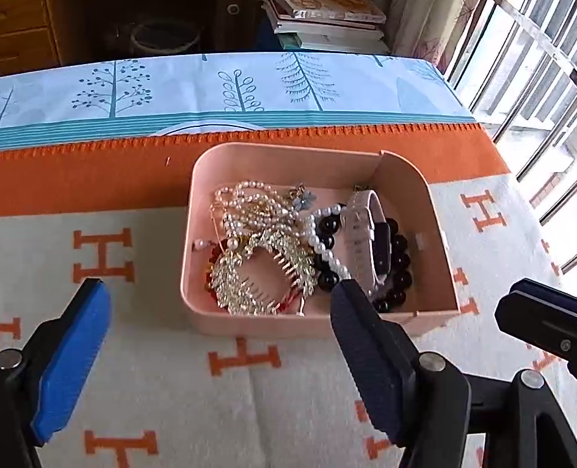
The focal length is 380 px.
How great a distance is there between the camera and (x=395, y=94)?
411mm

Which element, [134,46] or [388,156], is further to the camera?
[134,46]

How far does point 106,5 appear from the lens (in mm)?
994

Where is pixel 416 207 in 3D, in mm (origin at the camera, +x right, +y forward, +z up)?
(100, 281, 18)

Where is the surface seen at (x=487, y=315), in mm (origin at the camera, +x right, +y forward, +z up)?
(172, 284, -72)

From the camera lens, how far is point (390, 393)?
78 millimetres

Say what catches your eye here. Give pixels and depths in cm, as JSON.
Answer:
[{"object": "tray", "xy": [316, 325], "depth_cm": 22.0}, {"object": "pale blue sheet", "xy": [194, 93], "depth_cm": 34.7}, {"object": "blanket", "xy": [157, 386], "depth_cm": 21.0}]

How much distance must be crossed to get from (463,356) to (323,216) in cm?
15.9

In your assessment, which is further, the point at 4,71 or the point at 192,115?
the point at 4,71

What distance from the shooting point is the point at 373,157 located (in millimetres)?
281

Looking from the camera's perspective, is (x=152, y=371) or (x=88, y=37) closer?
(x=152, y=371)

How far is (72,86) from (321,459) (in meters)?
0.41

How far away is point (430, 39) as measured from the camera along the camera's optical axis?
625 mm

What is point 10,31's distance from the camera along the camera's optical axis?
2.402 feet

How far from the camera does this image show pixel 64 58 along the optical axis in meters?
0.90

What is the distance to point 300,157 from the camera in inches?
10.83

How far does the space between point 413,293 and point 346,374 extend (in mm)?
79

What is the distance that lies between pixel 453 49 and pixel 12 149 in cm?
71.8
